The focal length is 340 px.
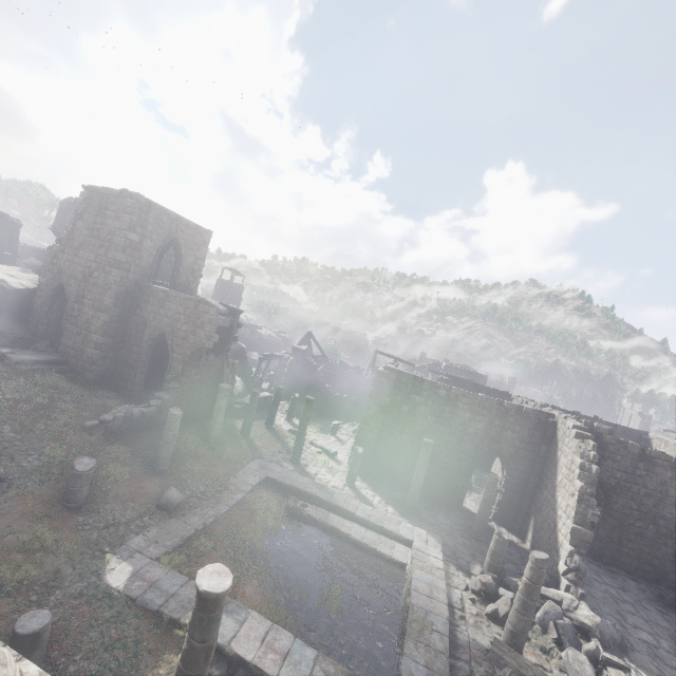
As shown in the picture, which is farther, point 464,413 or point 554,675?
point 464,413

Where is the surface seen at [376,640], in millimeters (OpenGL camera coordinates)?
(1145, -8988, -10039)

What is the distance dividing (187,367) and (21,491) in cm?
824

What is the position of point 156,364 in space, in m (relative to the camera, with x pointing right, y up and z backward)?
(-11.86, -1.76, -22.12)

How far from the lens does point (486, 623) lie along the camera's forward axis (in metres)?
11.5

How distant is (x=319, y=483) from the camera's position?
59.7 ft

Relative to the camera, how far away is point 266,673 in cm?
769

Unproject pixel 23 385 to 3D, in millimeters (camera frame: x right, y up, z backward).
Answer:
(-13873, -2075, -14922)

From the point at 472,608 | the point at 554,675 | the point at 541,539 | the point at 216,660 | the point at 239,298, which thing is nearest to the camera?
the point at 216,660

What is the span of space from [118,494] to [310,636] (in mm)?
7911

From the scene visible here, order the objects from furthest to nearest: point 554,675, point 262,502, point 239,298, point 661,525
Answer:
point 239,298
point 661,525
point 262,502
point 554,675

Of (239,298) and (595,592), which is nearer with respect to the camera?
(595,592)

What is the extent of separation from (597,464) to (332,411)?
20170 millimetres

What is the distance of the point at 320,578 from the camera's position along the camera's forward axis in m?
11.9

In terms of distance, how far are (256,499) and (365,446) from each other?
8.25m

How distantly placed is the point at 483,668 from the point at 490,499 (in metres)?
7.98

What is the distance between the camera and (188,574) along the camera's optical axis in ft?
33.1

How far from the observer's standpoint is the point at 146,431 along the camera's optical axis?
1578 centimetres

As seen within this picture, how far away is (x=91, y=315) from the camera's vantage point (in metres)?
18.5

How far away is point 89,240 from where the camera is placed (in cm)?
1886

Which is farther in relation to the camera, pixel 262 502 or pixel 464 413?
pixel 464 413

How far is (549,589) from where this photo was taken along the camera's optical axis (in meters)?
12.8

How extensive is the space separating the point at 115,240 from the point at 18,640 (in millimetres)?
17190
